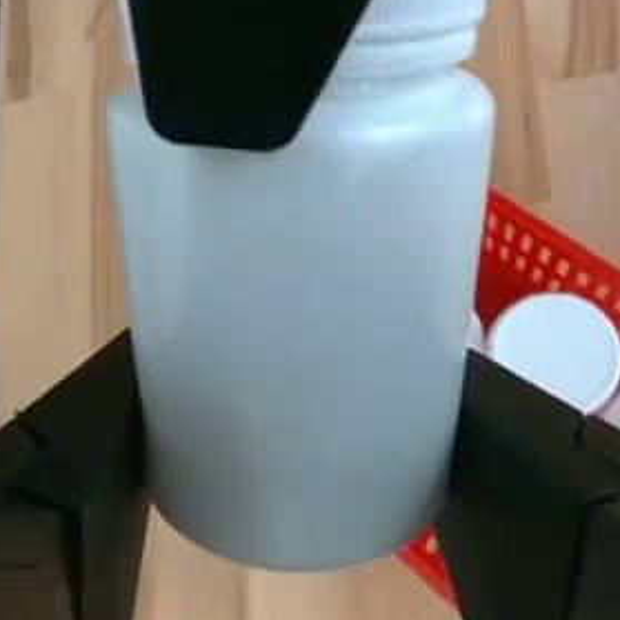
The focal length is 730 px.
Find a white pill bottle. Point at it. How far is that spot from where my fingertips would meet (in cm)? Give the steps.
Where the fingertips would meet: pixel (296, 366), depth: about 10.9 cm
White pill bottle: pixel (303, 245), depth: about 6.6 cm
Ahead = object depth - fingertip depth = 6.6 - 10.9 = -4.3 cm
Right of the fingertips: about -0.4 cm
Down from the fingertips: about -1.8 cm
Straight-line distance = sqrt(ahead^2 + right^2 + down^2) = sqrt((-4.3)^2 + (-0.4)^2 + (-1.8)^2) = 4.7 cm
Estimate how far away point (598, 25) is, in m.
0.291
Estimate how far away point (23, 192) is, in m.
0.384
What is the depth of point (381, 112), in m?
0.063
